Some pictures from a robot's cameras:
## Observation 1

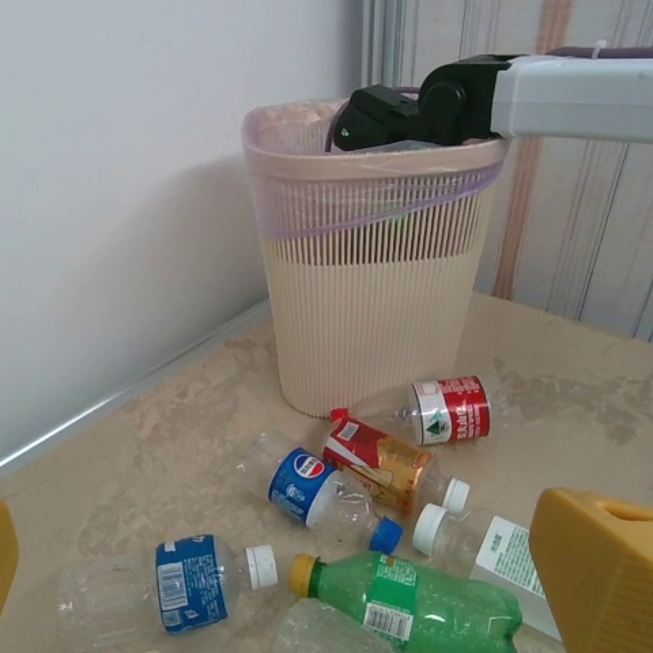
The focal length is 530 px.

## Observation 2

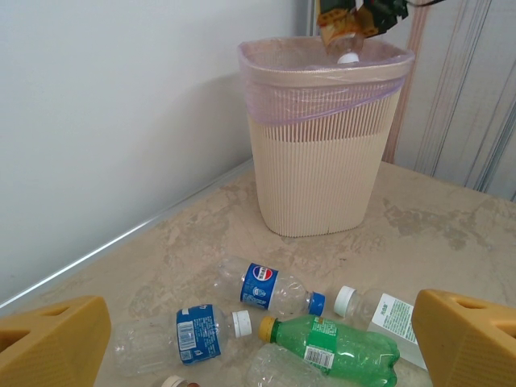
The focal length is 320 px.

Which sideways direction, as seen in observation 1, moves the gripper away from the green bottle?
left
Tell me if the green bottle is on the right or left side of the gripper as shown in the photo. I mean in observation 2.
right
